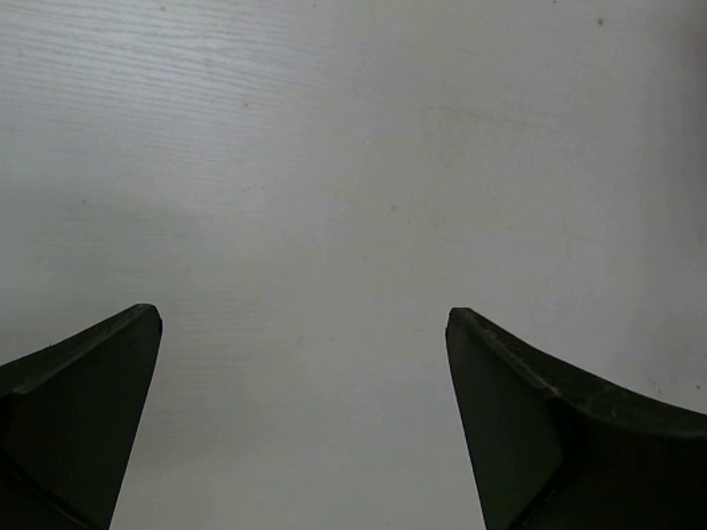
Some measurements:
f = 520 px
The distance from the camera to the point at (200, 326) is 0.34 m.
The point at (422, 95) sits 0.39 m from the camera.
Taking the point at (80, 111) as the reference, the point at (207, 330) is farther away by 0.06 m.
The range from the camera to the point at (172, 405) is 0.34 m.
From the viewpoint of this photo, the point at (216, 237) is 0.34 m away.
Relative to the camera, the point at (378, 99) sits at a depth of 0.38 m.
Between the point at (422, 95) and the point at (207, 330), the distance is 0.23 m.
